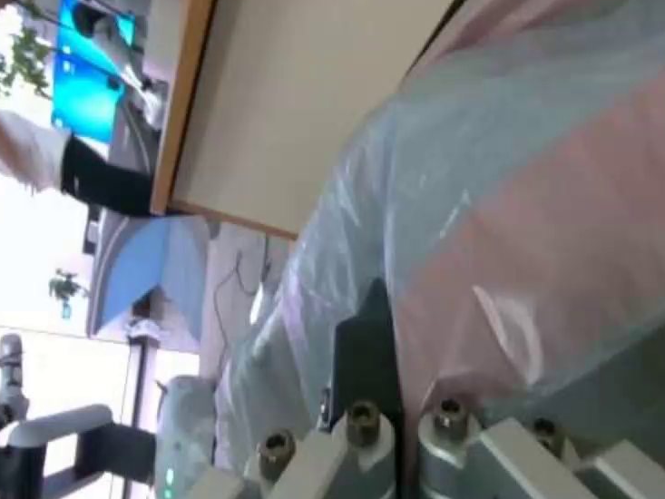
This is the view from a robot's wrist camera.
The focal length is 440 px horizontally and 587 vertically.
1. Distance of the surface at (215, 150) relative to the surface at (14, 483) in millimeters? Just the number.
1810
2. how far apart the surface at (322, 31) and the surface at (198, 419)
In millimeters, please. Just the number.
1777
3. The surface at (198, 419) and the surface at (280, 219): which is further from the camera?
surface at (198, 419)
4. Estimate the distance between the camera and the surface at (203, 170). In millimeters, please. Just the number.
431
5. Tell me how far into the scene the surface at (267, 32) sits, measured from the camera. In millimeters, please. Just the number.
330
